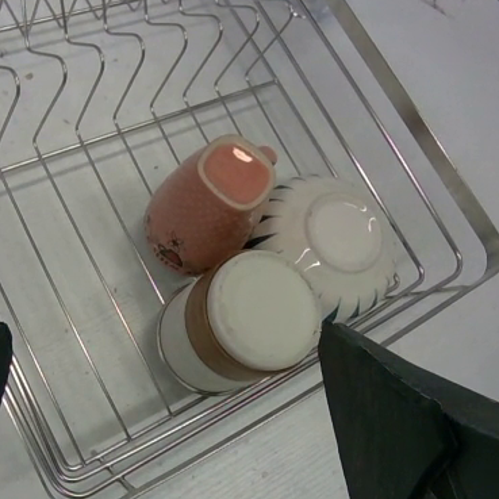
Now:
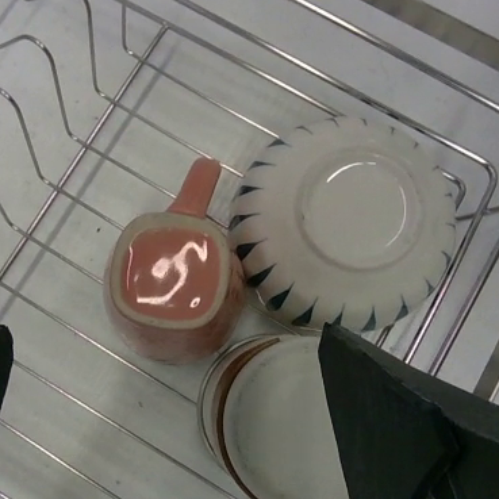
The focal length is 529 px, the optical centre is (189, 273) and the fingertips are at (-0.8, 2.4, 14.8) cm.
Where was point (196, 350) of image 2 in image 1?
[212, 238]
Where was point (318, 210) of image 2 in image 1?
[320, 216]
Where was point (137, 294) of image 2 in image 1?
[214, 166]
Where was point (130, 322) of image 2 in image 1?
[195, 183]
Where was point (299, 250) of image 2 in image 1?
[298, 232]
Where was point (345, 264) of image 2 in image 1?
[321, 255]
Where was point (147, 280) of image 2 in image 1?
[227, 158]
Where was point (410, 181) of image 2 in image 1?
[379, 234]
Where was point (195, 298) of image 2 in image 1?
[245, 191]
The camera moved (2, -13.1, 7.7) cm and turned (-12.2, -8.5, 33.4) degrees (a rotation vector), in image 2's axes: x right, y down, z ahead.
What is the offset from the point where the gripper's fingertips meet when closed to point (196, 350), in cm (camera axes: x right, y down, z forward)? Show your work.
Match in image 1: (212, 238)
Lens distortion: small
Without the rotation = (212, 238) rotated by (12.2, 8.5, -33.4) degrees = (232, 96)
Shift in y = 96 - 350 = -254 px
Pixels from centre = 96 - 273 = -177 px
Depth = (focal length * move down - pixels from centre * move ahead) / shift = (529 * (-13.1) - (-177) * 7.7) / (-254) = (-6929.9 - (-1362.9)) / (-254) = -5567 / (-254) = 21.9 cm
Right of the camera = (x - centre x) * depth / focal length = (196 - 189) * 21.9 / 529 = 0.3 cm
Down from the camera = (y - centre y) * depth / focal length = (350 - 273) * 21.9 / 529 = 3.2 cm
From the fingertips = (right, down, depth) - fingertips = (0.3, 3.2, 21.9) - (-0.8, 2.4, 14.8) = (1.1, 0.8, 7.1) cm
Would closing now pinch that exact spot? no
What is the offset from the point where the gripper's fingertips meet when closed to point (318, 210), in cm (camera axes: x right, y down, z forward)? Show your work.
Match in image 1: (320, 216)
Lens distortion: small
Without the rotation = (320, 216) rotated by (12.2, 8.5, -33.4) degrees = (320, 3)
Shift in y = 3 - 210 = -207 px
Pixels from centre = 3 - 273 = -270 px
Depth = (focal length * move down - pixels from centre * move ahead) / shift = (529 * (-13.1) - (-270) * 7.7) / (-207) = (-6929.9 - (-2079)) / (-207) = -4850.9 / (-207) = 23.4 cm
Right of the camera = (x - centre x) * depth / focal length = (318 - 189) * 23.4 / 529 = 5.7 cm
Down from the camera = (y - centre y) * depth / focal length = (210 - 273) * 23.4 / 529 = -2.8 cm
From the fingertips = (right, down, depth) - fingertips = (5.7, -2.8, 23.4) - (-0.8, 2.4, 14.8) = (6.5, -5.2, 8.6) cm
Would closing now pinch that exact spot? no
